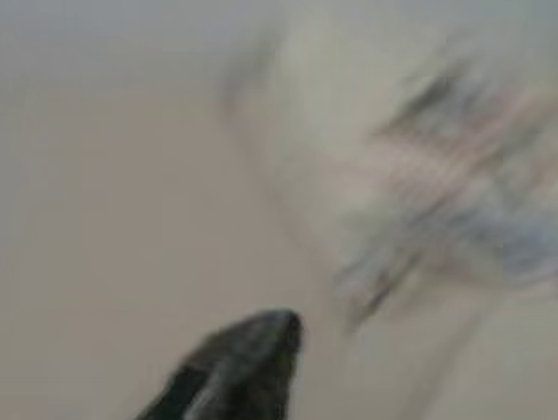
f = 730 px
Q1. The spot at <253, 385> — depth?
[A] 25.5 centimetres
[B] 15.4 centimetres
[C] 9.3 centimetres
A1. C

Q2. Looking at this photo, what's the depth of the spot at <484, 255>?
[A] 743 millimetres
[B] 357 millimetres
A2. A

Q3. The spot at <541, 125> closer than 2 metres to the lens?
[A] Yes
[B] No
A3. A

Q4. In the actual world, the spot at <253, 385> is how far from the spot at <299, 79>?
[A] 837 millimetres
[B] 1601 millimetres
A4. A

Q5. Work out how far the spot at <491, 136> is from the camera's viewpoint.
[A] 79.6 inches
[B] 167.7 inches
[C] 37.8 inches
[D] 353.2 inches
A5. C

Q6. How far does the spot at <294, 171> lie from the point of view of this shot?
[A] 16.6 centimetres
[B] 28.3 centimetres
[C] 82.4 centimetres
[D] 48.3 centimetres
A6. C

